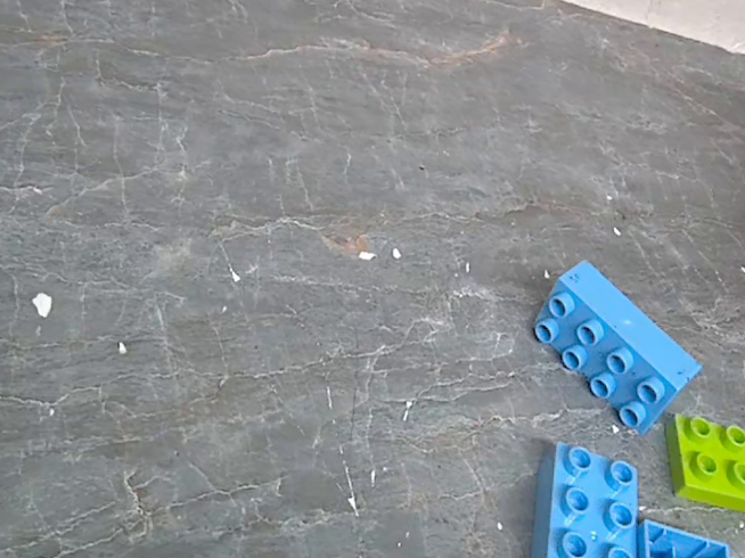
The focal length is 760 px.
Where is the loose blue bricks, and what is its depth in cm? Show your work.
Position in the image: (587, 555)
Endpoints: (536, 542), (637, 550)
Apparent size = √((637 − 536)² + (550 − 542)²) = 101 px
Actual size ≈ 3.4 cm
Distance = focal length × actual size / apparent size = 760 × 3.4 / 101 = 25.6 cm
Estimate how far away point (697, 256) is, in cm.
40.1
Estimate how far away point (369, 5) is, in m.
0.469
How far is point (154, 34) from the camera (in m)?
0.399
